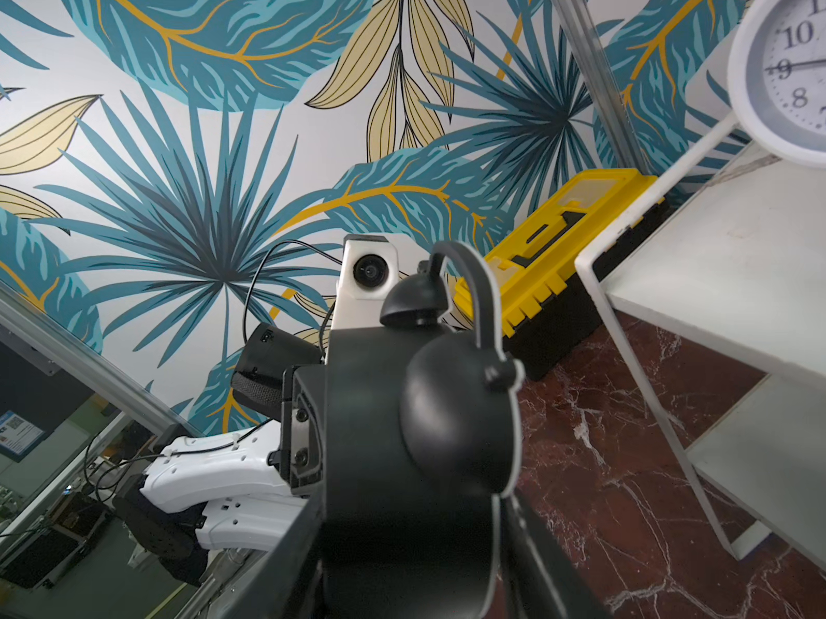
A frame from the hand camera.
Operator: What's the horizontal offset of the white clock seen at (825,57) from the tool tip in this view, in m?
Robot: Right by 0.161 m.
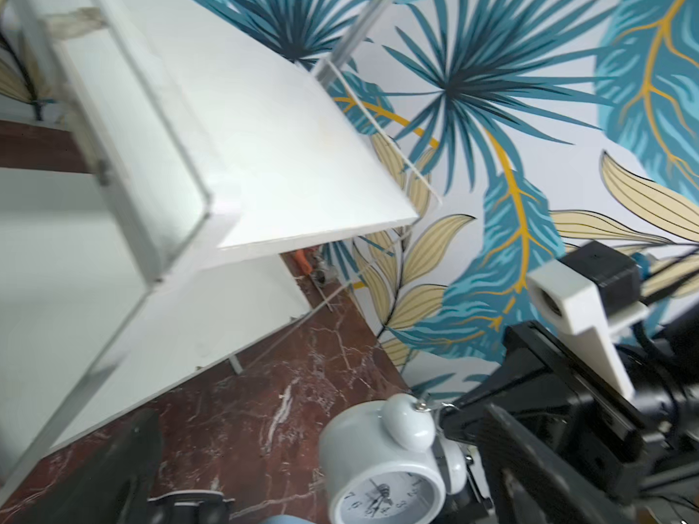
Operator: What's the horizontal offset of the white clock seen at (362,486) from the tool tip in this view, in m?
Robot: Right by 0.031 m.
